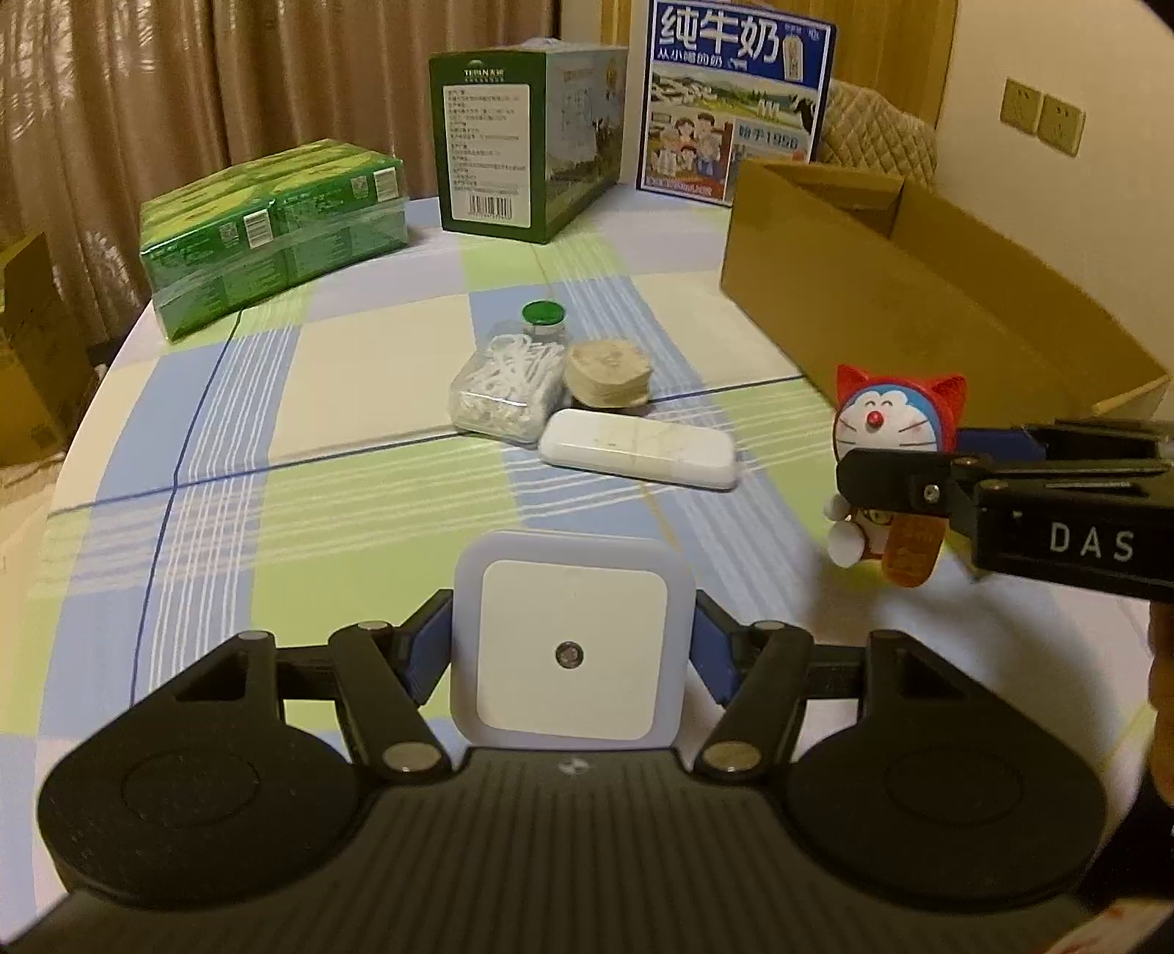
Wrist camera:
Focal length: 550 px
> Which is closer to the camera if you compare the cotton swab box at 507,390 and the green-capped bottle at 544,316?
The cotton swab box is nearer.
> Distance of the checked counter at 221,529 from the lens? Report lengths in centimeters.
Roughly 26.8 centimeters from the viewpoint.
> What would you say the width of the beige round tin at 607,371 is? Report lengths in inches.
Maybe 2.0 inches.
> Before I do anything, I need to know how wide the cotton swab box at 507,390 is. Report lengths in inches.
roughly 2.5 inches
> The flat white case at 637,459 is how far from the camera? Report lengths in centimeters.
Approximately 30.0 centimeters.
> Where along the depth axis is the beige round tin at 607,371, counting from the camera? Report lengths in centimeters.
31.9 centimeters or so.
